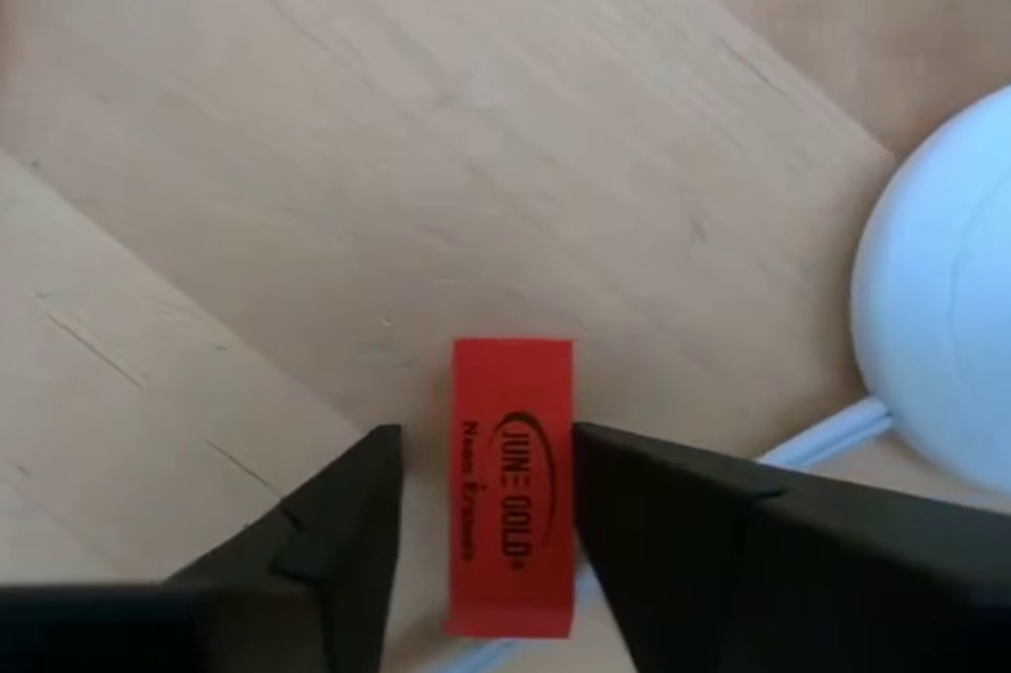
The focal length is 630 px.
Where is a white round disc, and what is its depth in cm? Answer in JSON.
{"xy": [969, 309], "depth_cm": 9.5}
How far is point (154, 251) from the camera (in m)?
0.099
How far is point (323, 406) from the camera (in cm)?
10.2
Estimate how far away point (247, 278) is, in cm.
9.9
